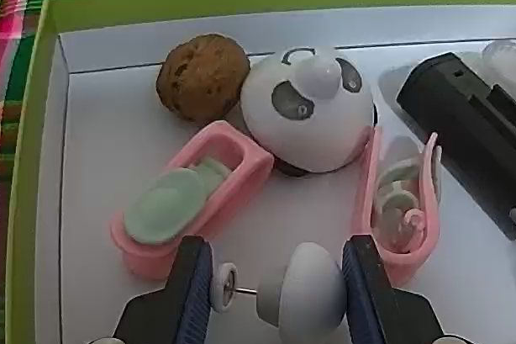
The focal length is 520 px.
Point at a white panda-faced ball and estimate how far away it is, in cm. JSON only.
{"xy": [307, 103], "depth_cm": 14.9}
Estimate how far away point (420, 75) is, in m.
0.162
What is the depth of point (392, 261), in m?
0.123
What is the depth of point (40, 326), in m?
0.103
